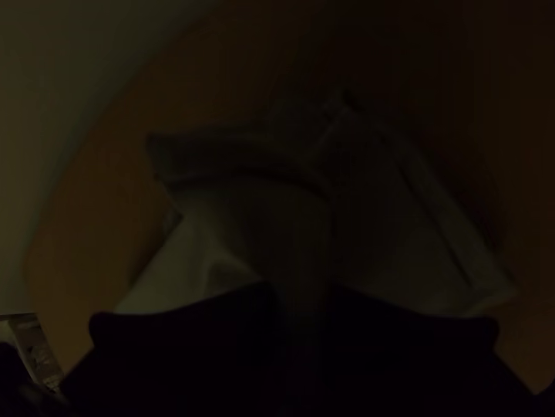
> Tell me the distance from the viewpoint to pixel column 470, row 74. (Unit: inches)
Approximately 6.9 in.
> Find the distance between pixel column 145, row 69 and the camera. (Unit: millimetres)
It's roughly 282 mm from the lens.
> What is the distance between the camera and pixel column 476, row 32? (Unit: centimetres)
Somewhere near 17.2 cm.
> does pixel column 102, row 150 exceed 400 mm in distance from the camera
nope
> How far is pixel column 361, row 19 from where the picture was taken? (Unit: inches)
Around 8.1 in.
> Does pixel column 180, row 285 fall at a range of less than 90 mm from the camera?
nope
